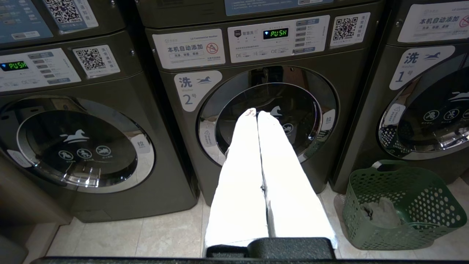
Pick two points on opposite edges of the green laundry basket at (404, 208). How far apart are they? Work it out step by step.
Actual size ~ 41.1 cm
Edges: (404, 161), (404, 249)
Size in pixels = 249 - 161 = 88 px
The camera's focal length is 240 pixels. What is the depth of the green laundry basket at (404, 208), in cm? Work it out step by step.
Depth = focal length * actual size / size in pixels = 240 * 41.1 / 88 = 112.1 cm
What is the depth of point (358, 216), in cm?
102.0
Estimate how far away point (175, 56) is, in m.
0.71
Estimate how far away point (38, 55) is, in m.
0.66
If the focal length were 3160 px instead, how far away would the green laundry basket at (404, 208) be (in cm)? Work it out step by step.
Depth = focal length * actual size / size in pixels = 3160 * 41.1 / 88 = 1475.9 cm
